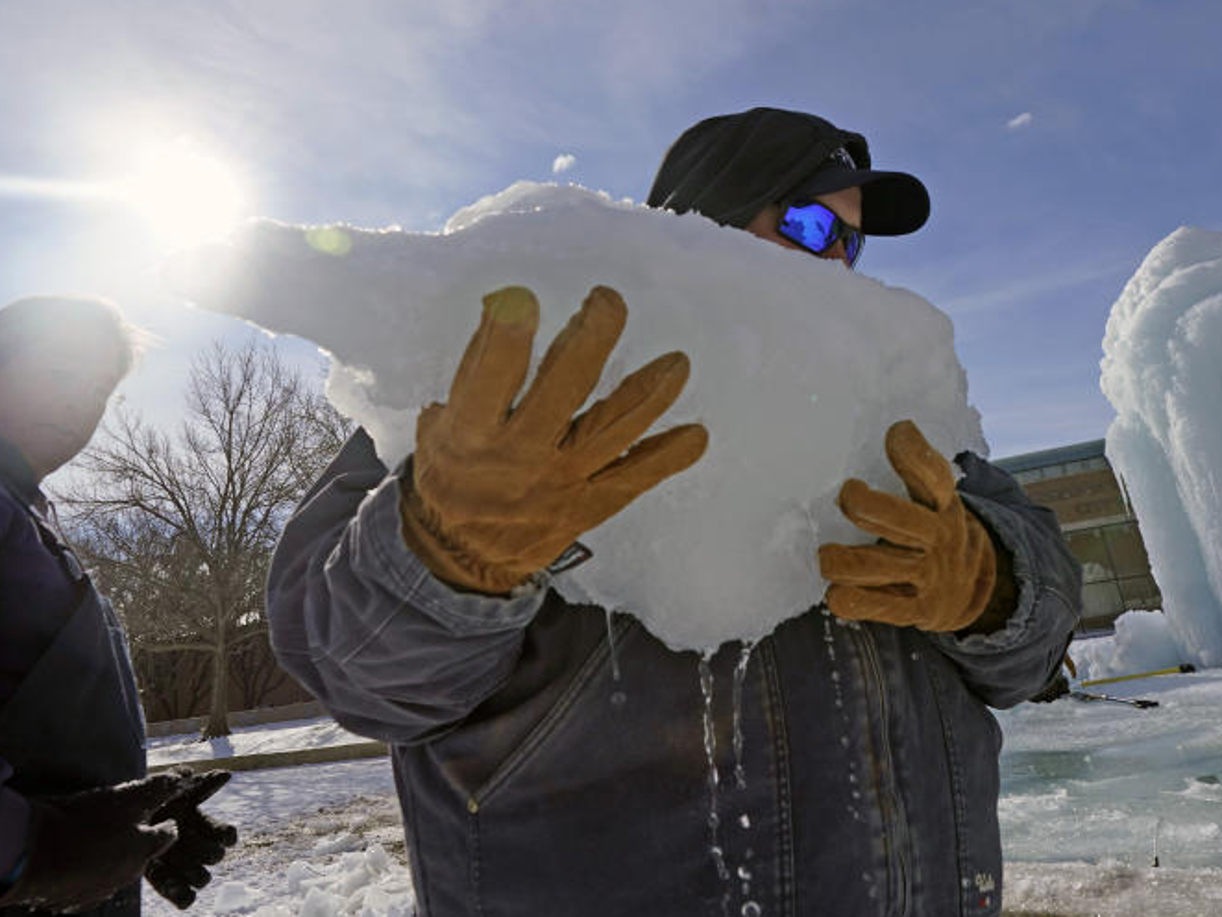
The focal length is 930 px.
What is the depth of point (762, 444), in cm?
71.9
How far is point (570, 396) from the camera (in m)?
0.59
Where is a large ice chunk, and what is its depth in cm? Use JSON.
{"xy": [679, 294], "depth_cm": 68.7}
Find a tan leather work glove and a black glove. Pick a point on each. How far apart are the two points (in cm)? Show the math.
Tan leather work glove: pixel (537, 446), depth ≈ 58.8 cm
Black glove: pixel (91, 845), depth ≈ 92.5 cm
Gap across the image ≈ 64.5 cm
Depth gap = 92.5 − 58.8 = 33.7 cm
Distance = √(gap across the image² + depth gap²) = √(64.5² + 33.7²) = 72.8 cm
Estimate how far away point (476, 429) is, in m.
0.58
